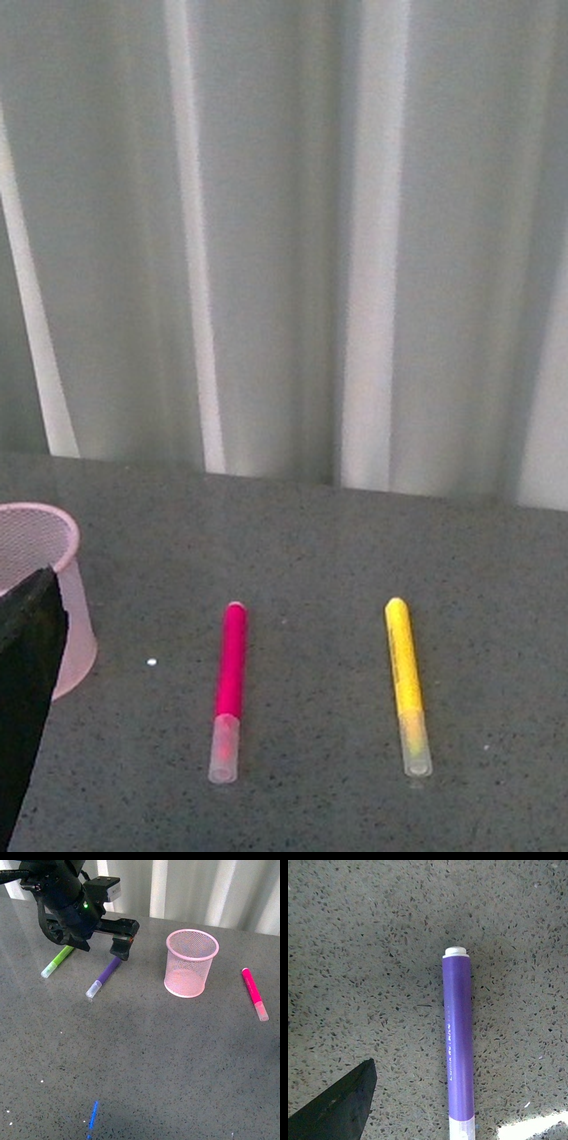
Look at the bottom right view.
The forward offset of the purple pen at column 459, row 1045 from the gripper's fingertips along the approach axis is 4.3 cm.
